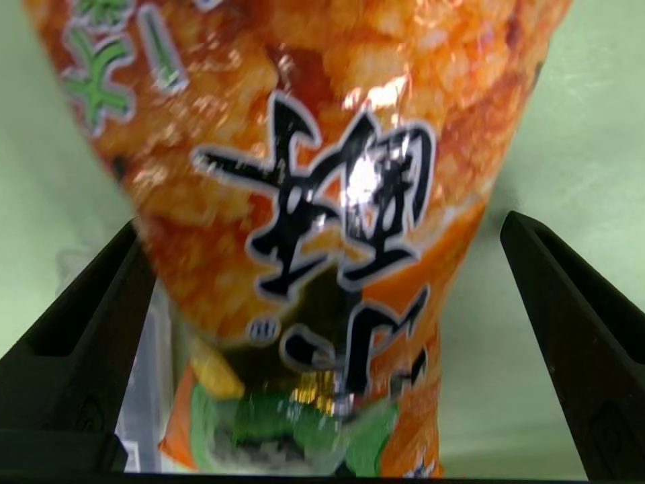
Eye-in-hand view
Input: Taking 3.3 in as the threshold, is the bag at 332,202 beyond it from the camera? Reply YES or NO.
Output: NO
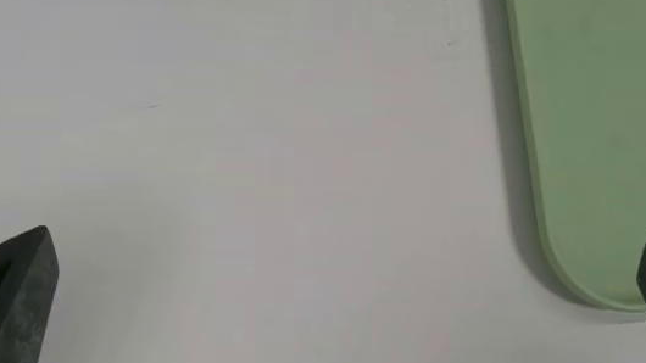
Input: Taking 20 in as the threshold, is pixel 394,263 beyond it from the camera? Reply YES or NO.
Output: NO
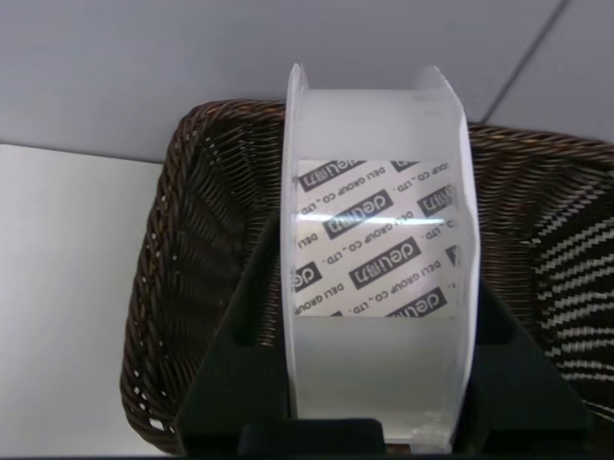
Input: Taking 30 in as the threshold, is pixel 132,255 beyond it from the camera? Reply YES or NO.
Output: NO
